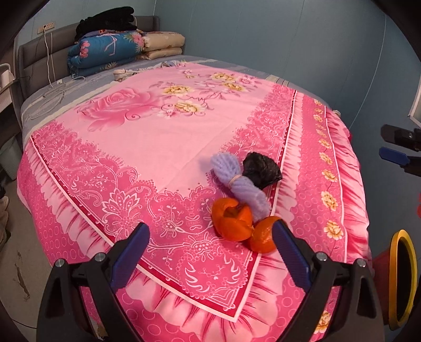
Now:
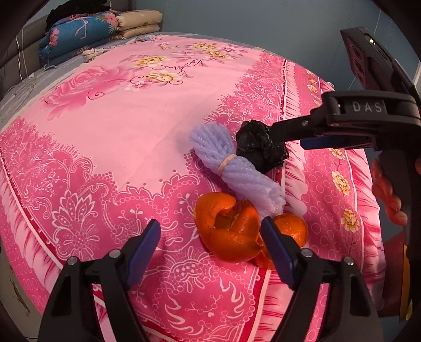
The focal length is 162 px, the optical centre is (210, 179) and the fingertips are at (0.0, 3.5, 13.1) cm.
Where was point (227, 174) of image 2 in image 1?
[234, 187]
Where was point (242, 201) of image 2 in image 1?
[242, 204]
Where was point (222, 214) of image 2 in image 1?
[229, 210]
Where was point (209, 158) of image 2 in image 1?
[223, 176]
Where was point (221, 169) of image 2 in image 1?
[230, 183]
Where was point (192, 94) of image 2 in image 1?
[212, 126]
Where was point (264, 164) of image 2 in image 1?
[261, 182]
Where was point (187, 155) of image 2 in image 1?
[208, 173]
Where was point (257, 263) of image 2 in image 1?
[251, 248]
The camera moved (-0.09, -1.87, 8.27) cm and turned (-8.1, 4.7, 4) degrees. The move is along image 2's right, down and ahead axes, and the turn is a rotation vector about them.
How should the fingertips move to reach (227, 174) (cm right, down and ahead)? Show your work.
Same point in image 1: (234, 187)
Lens distortion: small
Corrected for the turn = (234, 187) rotated by (8.1, -4.7, -4) degrees = (220, 163)
Parallax in y = 163 − 174 = -11 px
Pixels from centre = 163 − 179 = -16 px
Depth = (focal length × move down − pixels from centre × move ahead) ÷ parallax = (162 × (-1.87) − (-16) × 8.27) ÷ (-11) = (-302.94 − (-132.32)) ÷ (-11) = -170.62 ÷ (-11) = 15.5 cm
Right of the camera = (x − centre x) × depth ÷ focal length = (227 − 210) × 15.5 ÷ 162 = 1.6 cm
Down from the camera = (y − centre y) × depth ÷ focal length = (174 − 179) × 15.5 ÷ 162 = -0.5 cm
Offset = (right, down, depth) − fingertips = (1.6, -0.5, 15.5) − (0.0, 3.5, 13.1) = (1.6, -4.0, 2.4) cm
Would the fingertips close on that exact spot? no
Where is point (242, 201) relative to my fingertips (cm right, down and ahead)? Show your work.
Same point in image 1: (242, 204)
Lens distortion: small
Corrected for the turn = (242, 204) rotated by (8.1, -4.7, -4) degrees = (229, 179)
Parallax in y = 179 − 201 = -22 px
Pixels from centre = 179 − 179 = 0 px
Depth = (focal length × move down − pixels from centre × move ahead) ÷ parallax = (162 × (-1.87) − 0 × 8.27) ÷ (-22) = (-302.94 − 0) ÷ (-22) = -302.94 ÷ (-22) = 13.8 cm
Right of the camera = (x − centre x) × depth ÷ focal length = (242 − 210) × 13.8 ÷ 162 = 2.7 cm
Down from the camera = (y − centre y) × depth ÷ focal length = (201 − 179) × 13.8 ÷ 162 = 1.9 cm
Offset = (right, down, depth) − fingertips = (2.7, 1.9, 13.8) − (0.0, 3.5, 13.1) = (2.7, -1.6, 0.7) cm
Would the fingertips close on that exact spot? maybe
